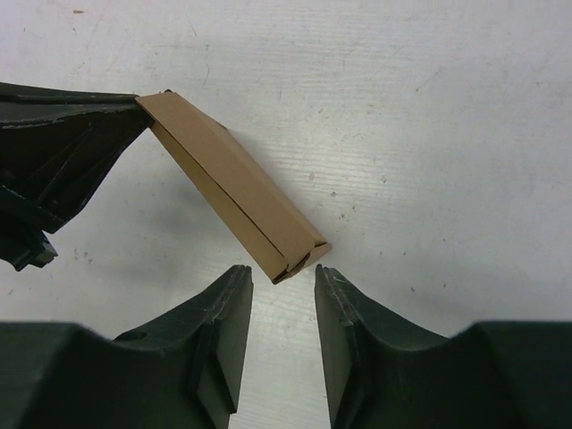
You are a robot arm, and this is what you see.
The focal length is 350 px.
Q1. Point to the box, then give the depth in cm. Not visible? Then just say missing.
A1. <237, 192>, 18.5 cm

